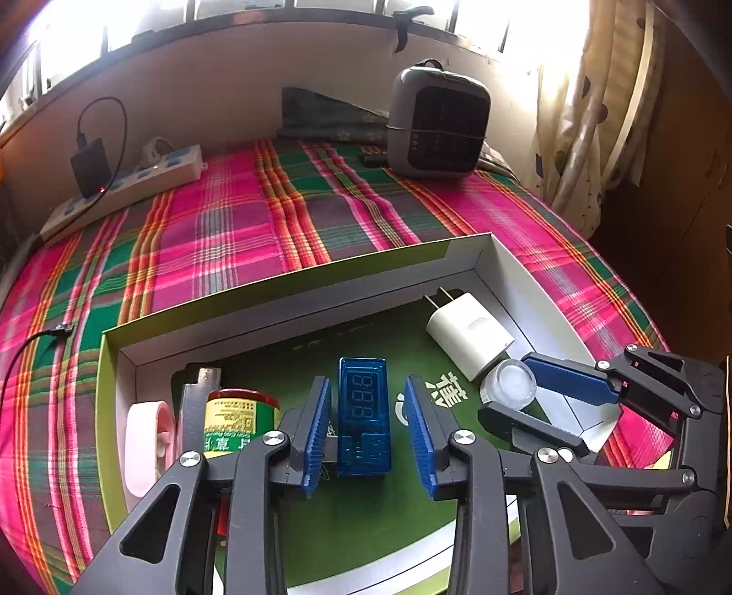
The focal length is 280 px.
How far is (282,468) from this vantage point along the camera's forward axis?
0.069m

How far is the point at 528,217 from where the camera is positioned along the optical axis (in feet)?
0.938

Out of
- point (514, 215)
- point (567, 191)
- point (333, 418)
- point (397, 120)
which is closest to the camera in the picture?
point (333, 418)

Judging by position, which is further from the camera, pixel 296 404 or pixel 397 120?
pixel 397 120

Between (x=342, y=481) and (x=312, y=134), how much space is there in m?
0.413

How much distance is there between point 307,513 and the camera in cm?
9.5

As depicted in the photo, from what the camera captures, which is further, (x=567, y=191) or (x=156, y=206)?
(x=567, y=191)

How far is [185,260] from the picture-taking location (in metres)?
0.177

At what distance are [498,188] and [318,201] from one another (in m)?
0.249

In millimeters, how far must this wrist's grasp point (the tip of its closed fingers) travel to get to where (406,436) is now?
32

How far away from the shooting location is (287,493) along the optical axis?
6.5cm

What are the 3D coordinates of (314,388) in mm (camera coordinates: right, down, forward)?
(-19, 30, 104)

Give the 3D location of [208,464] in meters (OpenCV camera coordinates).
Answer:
(-0.047, 0.046, 0.067)

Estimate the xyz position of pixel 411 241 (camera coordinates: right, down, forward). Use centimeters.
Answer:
(3.7, -5.6, 21.8)

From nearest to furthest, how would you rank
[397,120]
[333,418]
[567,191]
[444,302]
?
[333,418] < [444,302] < [397,120] < [567,191]

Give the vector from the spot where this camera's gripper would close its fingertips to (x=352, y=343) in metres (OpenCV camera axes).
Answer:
(-0.006, -0.018, 0.019)

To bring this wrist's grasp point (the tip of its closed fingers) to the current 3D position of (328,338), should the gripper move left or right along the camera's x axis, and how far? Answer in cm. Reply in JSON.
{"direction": "left", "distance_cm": 2.0}

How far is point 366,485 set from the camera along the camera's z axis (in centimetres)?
10.7

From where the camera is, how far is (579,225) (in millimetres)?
432

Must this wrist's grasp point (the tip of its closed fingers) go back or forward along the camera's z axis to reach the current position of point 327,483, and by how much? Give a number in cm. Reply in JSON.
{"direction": "back", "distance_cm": 2.5}

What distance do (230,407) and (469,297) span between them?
5.20 inches

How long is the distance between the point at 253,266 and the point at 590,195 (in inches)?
23.49

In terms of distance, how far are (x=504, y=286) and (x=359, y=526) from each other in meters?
0.165

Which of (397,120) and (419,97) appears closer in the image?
(419,97)

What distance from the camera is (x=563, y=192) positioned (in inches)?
15.17

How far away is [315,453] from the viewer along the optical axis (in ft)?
0.259

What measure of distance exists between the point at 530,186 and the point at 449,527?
1.813 ft
